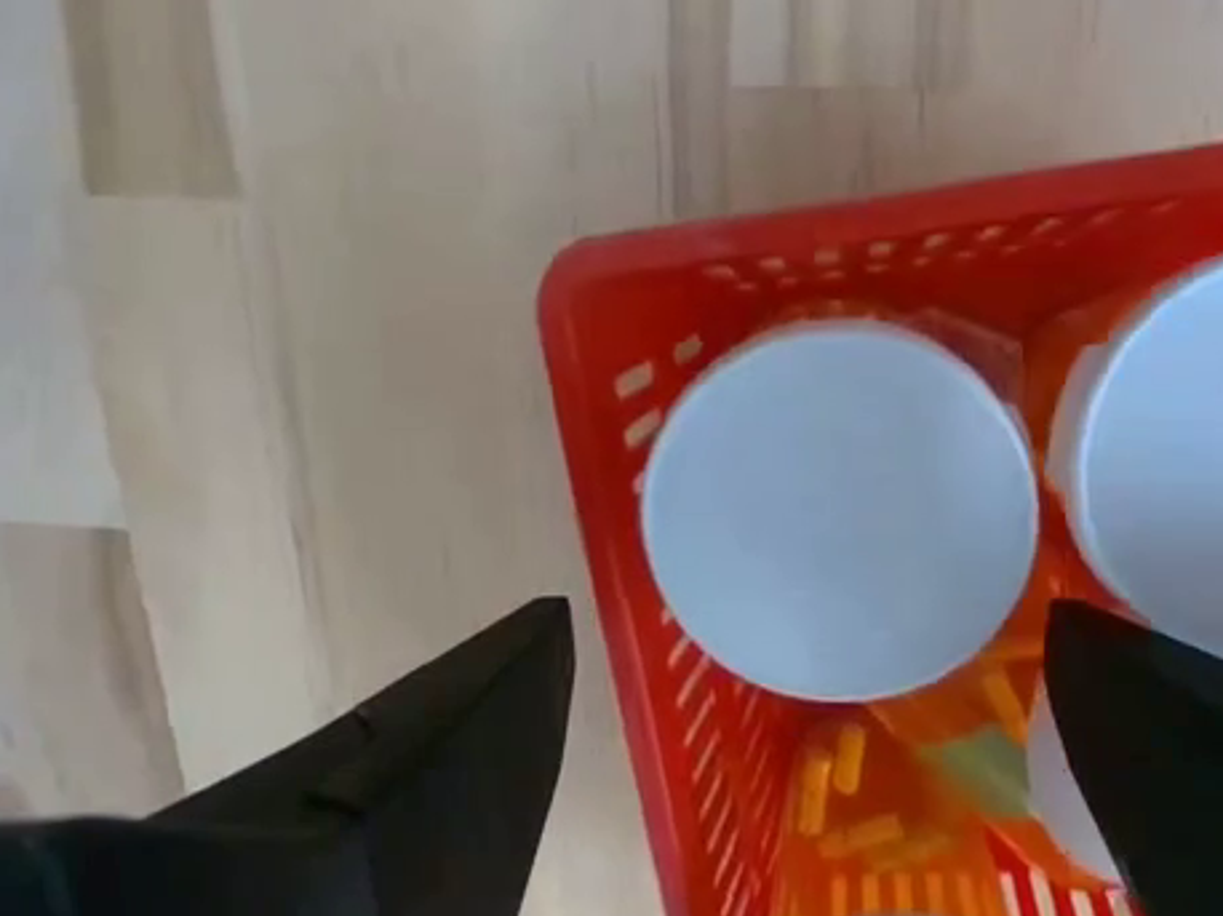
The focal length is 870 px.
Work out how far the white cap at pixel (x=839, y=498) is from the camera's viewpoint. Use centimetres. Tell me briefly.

9.6 cm or so.

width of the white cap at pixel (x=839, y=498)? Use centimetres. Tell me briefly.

Somewhere near 4.4 cm.

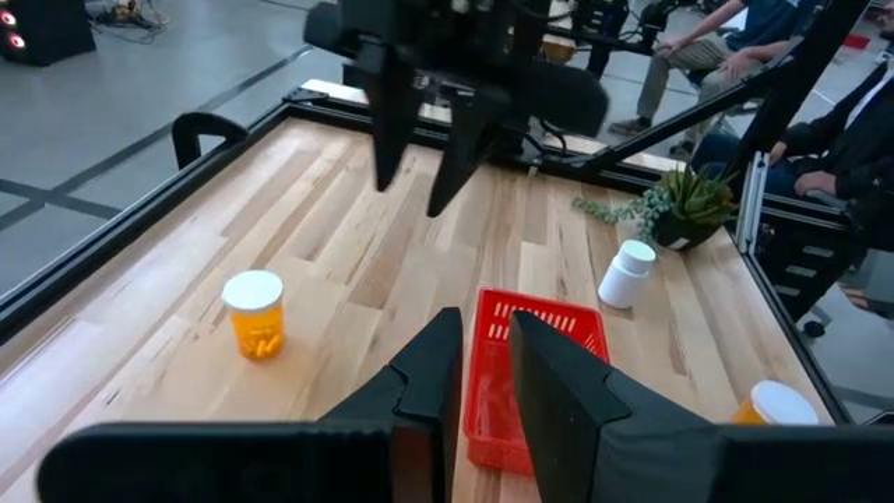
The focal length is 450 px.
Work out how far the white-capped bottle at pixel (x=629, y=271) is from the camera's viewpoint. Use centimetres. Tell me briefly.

48.0 cm or so.

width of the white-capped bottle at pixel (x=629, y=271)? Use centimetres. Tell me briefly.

Somewhere near 3.8 cm.

